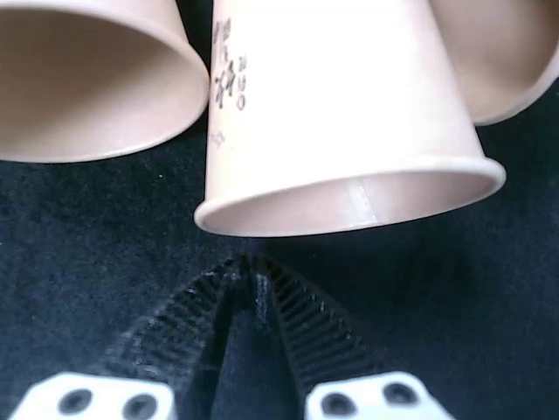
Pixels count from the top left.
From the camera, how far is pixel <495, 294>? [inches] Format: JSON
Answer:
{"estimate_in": 6.1}
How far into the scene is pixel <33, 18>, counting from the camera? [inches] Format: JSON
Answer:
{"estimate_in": 5.7}
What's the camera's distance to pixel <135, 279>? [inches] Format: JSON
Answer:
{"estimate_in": 5.8}
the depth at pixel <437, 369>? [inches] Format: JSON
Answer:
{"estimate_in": 6.0}
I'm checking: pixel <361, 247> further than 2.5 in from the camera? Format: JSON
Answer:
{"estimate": true}
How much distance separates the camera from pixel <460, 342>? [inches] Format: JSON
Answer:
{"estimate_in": 6.0}
